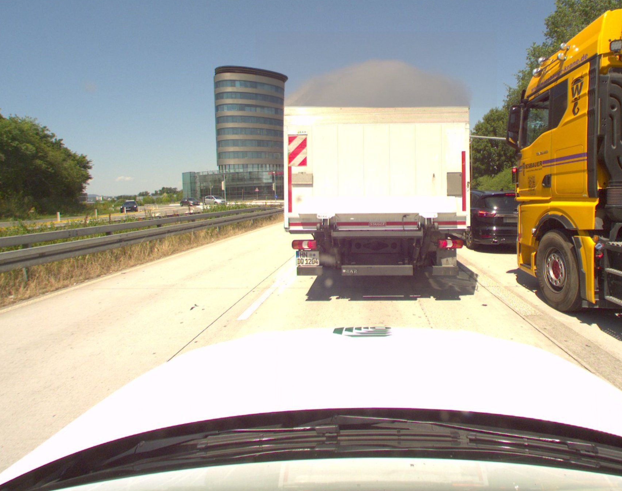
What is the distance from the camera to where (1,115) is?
1315 inches

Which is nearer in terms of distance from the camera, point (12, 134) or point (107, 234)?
point (107, 234)

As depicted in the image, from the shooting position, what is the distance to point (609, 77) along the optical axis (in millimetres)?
3314

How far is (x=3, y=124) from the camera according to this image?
3085cm

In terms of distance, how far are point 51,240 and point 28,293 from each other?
1461mm

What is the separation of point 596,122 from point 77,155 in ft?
260

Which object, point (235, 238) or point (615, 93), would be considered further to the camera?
point (235, 238)

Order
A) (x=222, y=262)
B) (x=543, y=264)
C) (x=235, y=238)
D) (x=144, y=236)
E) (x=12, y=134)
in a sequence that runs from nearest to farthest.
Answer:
(x=543, y=264) → (x=222, y=262) → (x=144, y=236) → (x=235, y=238) → (x=12, y=134)

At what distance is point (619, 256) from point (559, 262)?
0.93 meters

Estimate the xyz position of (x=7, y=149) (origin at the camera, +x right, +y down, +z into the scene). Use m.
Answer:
(-23.68, -7.77, 30.76)

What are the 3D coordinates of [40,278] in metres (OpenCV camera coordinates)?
(-4.71, 0.50, 7.16)

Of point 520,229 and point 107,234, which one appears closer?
point 520,229

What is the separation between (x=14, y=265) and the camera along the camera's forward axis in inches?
256

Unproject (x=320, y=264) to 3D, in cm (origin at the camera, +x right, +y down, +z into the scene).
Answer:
(17, 26, 544)

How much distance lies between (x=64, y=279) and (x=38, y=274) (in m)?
0.42

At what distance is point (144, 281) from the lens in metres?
7.12

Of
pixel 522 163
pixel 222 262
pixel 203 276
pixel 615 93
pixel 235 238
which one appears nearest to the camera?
pixel 615 93

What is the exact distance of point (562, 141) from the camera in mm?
3987

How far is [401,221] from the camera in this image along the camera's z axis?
4775 mm

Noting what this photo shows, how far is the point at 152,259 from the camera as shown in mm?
9340

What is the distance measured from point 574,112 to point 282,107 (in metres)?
3.72

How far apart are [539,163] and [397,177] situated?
205 cm

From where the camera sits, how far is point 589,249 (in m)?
3.67
